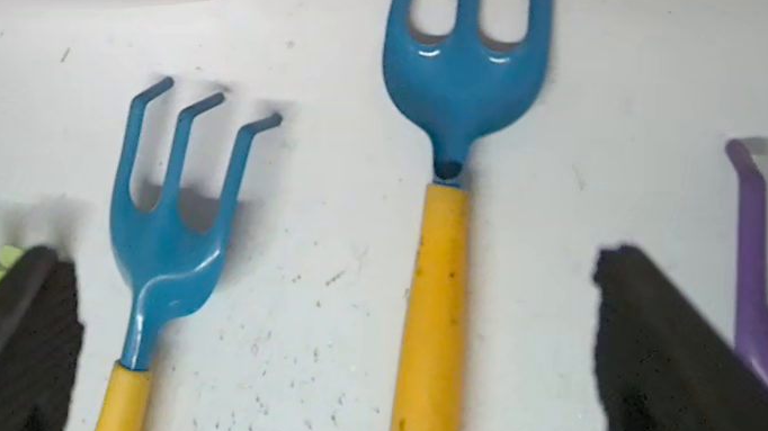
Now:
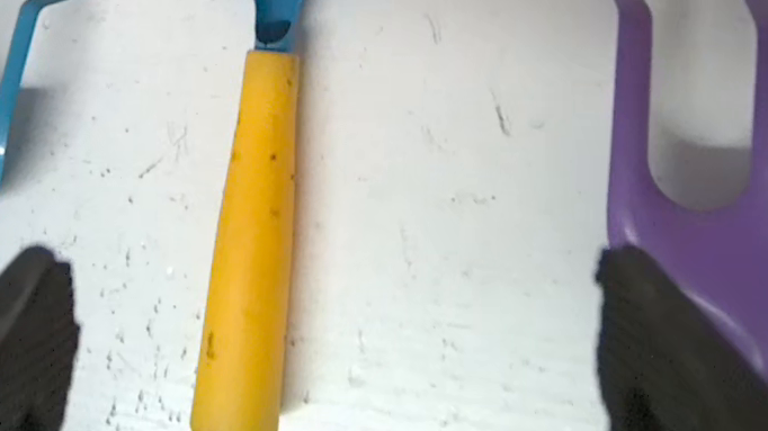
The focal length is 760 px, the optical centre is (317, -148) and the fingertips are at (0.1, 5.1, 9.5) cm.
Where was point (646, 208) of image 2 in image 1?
[767, 340]
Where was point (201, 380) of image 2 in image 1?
out of view
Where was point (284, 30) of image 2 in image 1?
[456, 170]
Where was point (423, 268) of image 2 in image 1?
[574, 382]
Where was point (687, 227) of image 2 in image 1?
out of view
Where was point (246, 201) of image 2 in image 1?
[428, 311]
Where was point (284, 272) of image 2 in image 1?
[458, 376]
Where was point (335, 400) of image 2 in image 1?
out of view
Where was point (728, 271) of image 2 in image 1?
out of view
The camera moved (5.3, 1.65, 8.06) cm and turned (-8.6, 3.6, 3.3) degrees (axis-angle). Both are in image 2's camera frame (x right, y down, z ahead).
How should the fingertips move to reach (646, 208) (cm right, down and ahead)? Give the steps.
Match in image 1: (767, 340)
Lens distortion: small, but non-square pixels can throw off triangulation
Depth by eye ≈ 18.9 cm
Right of the camera ≈ 8.2 cm
Down from the camera ≈ 8.3 cm
From the fingertips = (right, down, depth) - fingertips = (8.2, 8.3, 18.9) - (0.1, 5.1, 9.5) = (8.1, 3.2, 9.4) cm
Would the fingertips close on that exact spot? no
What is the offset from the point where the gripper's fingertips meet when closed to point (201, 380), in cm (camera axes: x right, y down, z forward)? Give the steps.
Match in image 1: out of view, so can't triangulate
Depth by eye ≈ 21.8 cm
Right of the camera ≈ -3.4 cm
Down from the camera ≈ 14.2 cm
From the fingertips = (right, down, depth) - fingertips = (-3.4, 14.2, 21.8) - (0.1, 5.1, 9.5) = (-3.5, 9.1, 12.3) cm
Would the fingertips close on that exact spot? no
